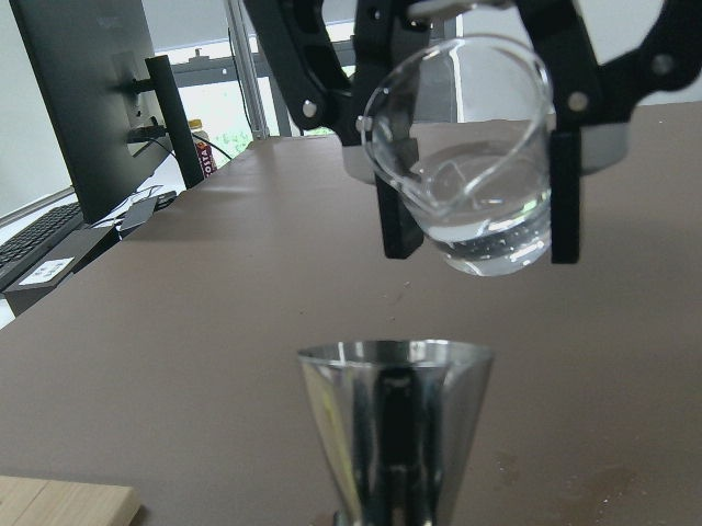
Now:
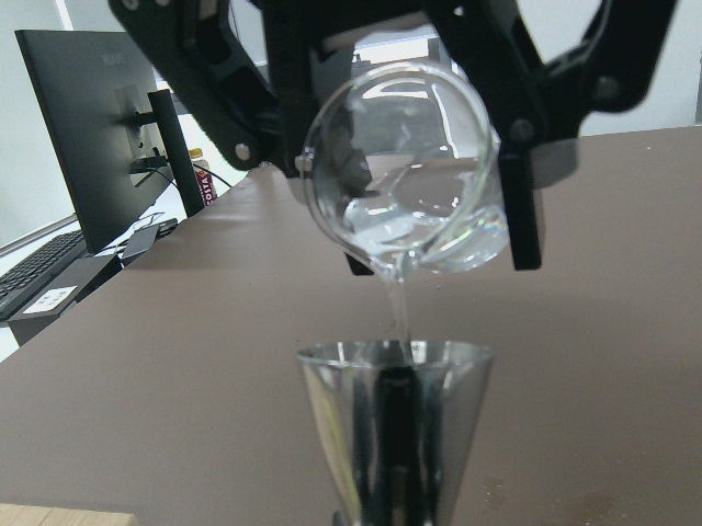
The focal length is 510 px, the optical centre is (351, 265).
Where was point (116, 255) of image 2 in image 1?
[114, 227]
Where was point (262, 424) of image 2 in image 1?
[266, 397]
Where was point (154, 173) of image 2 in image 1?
[152, 143]
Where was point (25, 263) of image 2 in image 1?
[22, 235]
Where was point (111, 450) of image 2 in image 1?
[109, 423]
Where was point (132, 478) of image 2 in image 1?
[131, 450]
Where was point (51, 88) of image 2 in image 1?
[44, 50]
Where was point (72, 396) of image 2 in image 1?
[70, 367]
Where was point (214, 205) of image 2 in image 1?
[214, 177]
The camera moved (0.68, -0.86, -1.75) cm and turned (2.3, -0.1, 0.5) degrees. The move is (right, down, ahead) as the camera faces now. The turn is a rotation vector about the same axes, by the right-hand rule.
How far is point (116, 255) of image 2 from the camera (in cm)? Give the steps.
Same point in image 1: (114, 227)
Lens distortion: small
With the camera's turn undone = (114, 227) rotated by (-2.3, 0.1, -0.5) degrees = (115, 250)
Shift in y = 250 - 255 = -5 px, too small to triangulate
Depth ≈ 97.2 cm
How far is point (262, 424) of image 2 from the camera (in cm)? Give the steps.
Same point in image 1: (266, 397)
Lens distortion: small
With the camera's turn undone = (266, 397) rotated by (-2.3, 0.1, -0.5) degrees = (267, 420)
Shift in x = 267 - 262 = 5 px, too small to triangulate
Depth ≈ 41.8 cm
